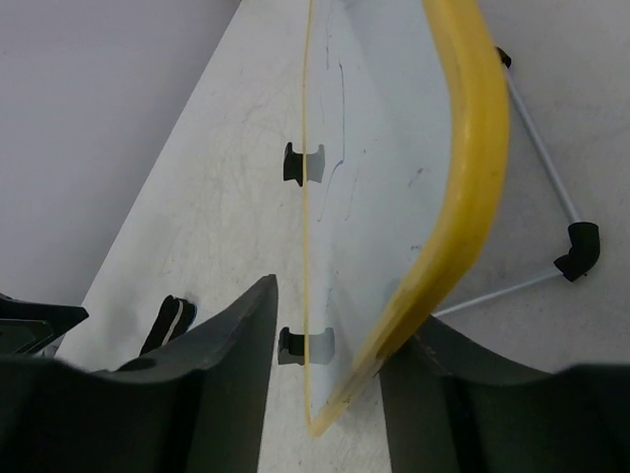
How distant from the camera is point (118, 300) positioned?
0.570m

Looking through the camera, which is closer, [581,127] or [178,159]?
[581,127]

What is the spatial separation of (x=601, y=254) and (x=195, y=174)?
47.1 cm

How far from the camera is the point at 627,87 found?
18.7 centimetres

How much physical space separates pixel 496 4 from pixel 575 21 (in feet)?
0.209

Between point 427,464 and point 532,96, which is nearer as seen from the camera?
point 427,464

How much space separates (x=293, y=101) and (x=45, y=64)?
0.445 metres

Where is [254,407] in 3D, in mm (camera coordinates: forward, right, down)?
(109, -16, 45)

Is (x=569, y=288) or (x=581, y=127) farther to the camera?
(x=581, y=127)

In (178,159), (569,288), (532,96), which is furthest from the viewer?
(178,159)

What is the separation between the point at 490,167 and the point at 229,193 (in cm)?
40.1

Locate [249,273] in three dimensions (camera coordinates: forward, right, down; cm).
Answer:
(35.7, -5.5, 3.1)

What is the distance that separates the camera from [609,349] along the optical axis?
15.4 cm

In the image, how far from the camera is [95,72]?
2.174ft

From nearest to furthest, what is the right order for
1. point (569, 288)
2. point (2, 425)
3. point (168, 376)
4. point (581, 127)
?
point (2, 425) → point (168, 376) → point (569, 288) → point (581, 127)

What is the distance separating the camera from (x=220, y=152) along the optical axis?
1.675ft

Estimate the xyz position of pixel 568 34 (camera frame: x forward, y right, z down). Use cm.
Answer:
(22.1, 13.7, -10.9)

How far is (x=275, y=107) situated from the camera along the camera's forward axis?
0.451 m

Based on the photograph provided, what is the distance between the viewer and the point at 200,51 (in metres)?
0.741

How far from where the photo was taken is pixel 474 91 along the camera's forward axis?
6.6 cm

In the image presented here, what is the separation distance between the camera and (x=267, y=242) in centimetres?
35.6

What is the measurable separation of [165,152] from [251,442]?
650mm

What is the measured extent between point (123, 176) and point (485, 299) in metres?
0.678
